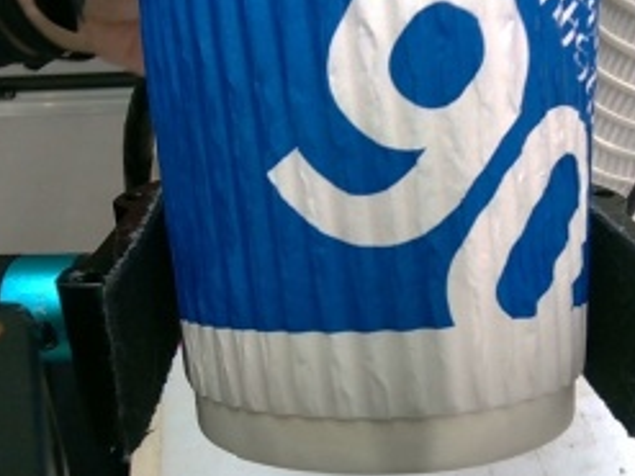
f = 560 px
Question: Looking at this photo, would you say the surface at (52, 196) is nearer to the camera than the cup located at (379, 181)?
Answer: no

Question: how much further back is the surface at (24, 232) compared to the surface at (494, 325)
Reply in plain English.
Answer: 107.5 centimeters.

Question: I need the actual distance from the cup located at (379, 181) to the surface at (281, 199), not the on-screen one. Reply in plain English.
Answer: Around 1.3 centimeters.

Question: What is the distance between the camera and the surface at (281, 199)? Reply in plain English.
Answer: 7.2 centimeters from the camera.

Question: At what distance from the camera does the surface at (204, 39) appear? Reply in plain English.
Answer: The depth is 7.0 centimeters.

